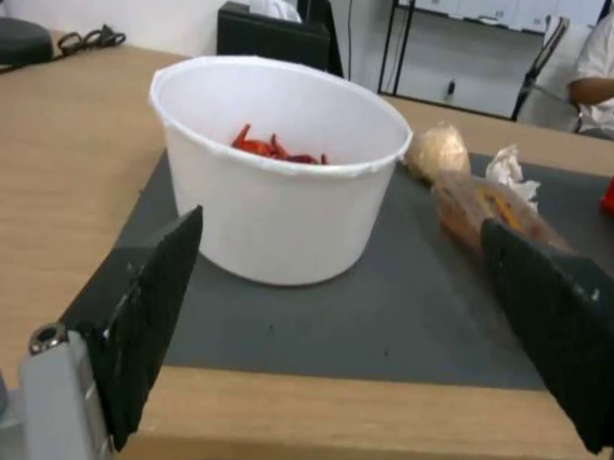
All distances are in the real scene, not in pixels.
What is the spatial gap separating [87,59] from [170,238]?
63.9cm

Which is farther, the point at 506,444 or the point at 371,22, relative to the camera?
the point at 371,22

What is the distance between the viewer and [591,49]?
71.86 inches

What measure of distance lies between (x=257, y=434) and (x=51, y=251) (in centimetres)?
19.9

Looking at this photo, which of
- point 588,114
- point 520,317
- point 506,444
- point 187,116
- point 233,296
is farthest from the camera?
point 588,114

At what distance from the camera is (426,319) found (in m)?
0.30

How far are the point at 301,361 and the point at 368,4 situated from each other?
2990 millimetres

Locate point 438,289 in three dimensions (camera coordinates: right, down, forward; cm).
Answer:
(12.0, 4.1, 32.8)

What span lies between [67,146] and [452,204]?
1.392 feet

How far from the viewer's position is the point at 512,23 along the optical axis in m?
2.83

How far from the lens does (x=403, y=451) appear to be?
0.21 metres

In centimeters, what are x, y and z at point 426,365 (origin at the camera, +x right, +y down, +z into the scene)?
(8.8, 7.5, 26.2)

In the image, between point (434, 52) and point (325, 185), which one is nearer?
point (325, 185)

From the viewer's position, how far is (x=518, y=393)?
0.26m

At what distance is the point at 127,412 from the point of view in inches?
3.26

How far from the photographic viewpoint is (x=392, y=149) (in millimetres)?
326

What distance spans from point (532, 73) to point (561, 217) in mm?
2092

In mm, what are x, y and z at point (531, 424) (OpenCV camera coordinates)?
(153, 100, 241)

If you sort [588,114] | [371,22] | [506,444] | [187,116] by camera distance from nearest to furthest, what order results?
1. [506,444]
2. [187,116]
3. [588,114]
4. [371,22]

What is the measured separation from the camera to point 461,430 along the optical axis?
23.1cm

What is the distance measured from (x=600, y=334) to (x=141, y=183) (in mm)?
377

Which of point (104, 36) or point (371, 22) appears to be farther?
point (371, 22)

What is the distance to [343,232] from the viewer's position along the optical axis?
0.914 ft
